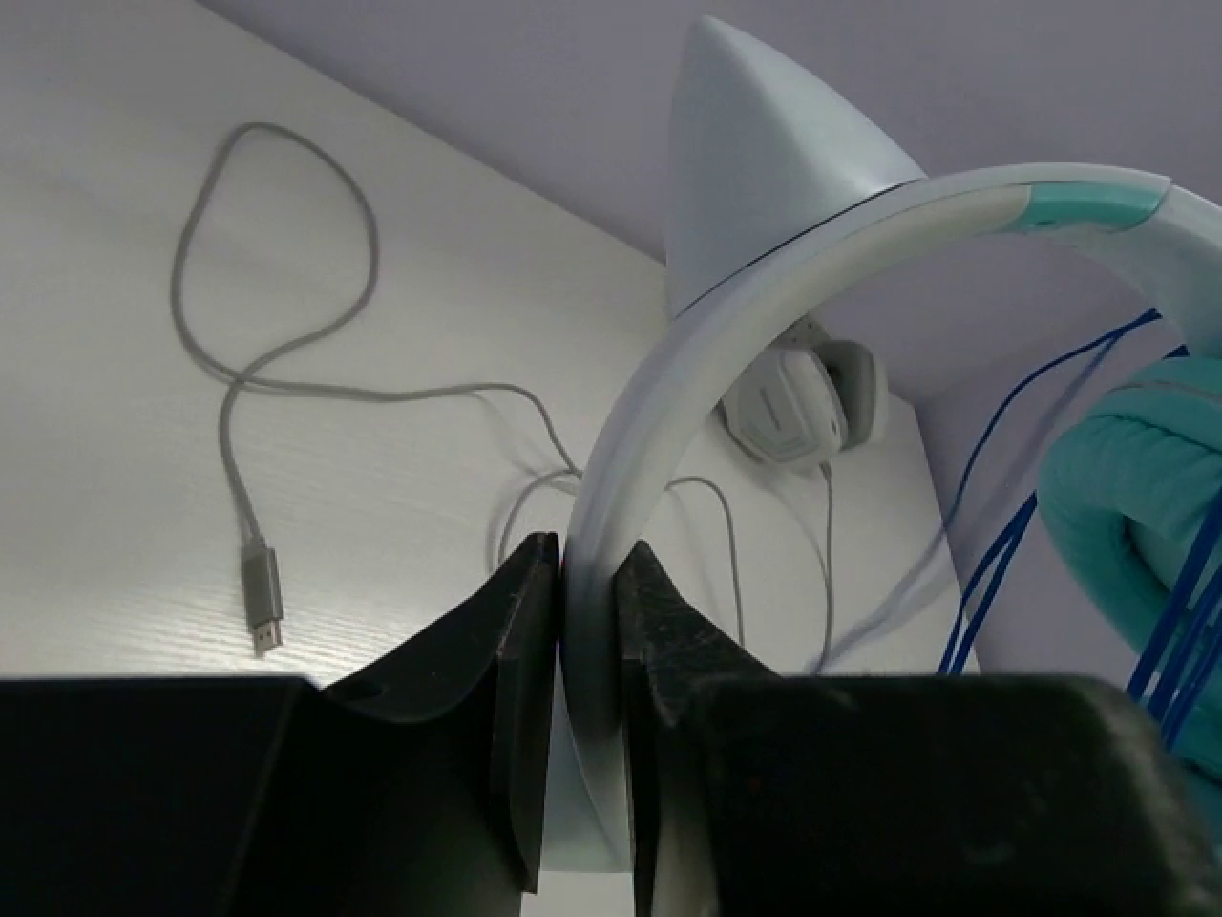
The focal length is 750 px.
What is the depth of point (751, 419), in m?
0.629
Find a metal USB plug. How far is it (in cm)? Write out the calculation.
Location: (260, 574)
Endpoints: (255, 541), (269, 649)
Apparent span = √((269 - 255)² + (649 - 541)²) = 109 px
Actual span ≈ 5.3 cm
Depth = focal length × actual span / apparent span = 750 × 5.3 / 109 = 36.5 cm
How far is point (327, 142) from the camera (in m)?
0.501
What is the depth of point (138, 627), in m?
0.324
